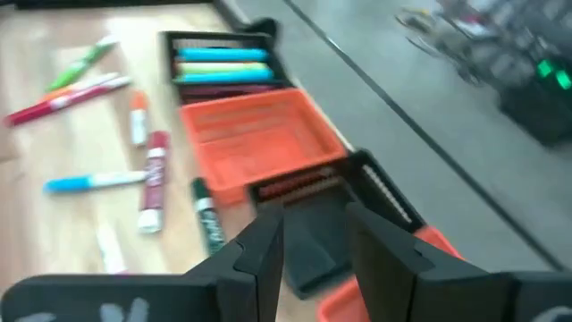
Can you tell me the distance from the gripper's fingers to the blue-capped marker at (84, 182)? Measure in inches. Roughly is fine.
11 in.

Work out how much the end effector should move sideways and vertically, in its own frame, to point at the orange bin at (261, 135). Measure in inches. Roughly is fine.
Left: 2 in, then down: 2 in.

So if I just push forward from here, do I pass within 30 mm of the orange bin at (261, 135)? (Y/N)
N

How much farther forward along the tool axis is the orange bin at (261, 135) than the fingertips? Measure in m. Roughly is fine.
Roughly 0.27 m.

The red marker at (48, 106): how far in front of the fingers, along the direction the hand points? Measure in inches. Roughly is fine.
Approximately 9 in.

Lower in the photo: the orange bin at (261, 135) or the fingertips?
The fingertips.

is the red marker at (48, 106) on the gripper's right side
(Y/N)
N

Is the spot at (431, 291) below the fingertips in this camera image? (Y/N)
Y.

